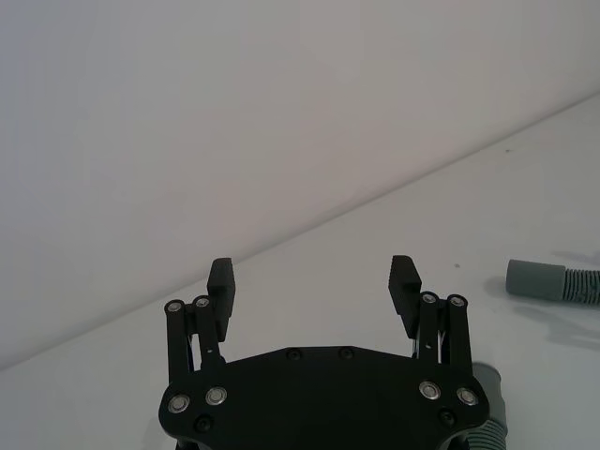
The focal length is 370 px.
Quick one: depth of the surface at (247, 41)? 32.7 cm
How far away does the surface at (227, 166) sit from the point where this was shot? 35.3 cm
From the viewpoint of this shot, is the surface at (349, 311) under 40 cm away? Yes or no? yes
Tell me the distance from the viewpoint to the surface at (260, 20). 32.7 cm
